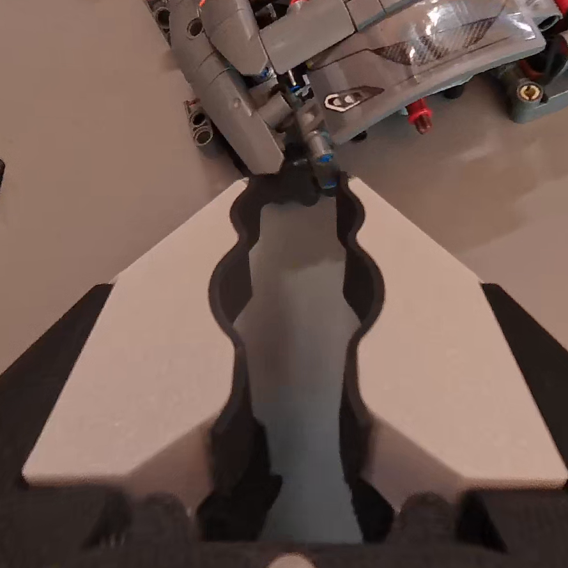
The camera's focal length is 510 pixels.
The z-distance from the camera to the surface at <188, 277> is 4 inches.
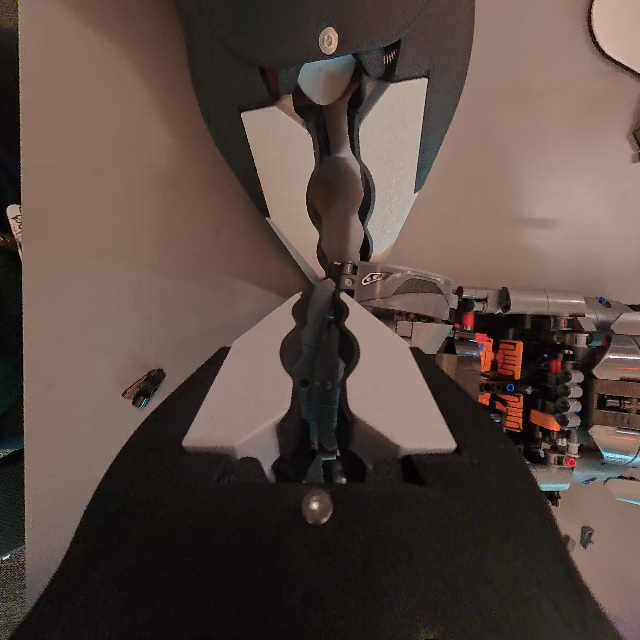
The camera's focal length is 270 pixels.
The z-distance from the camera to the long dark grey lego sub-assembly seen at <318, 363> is 6 inches.
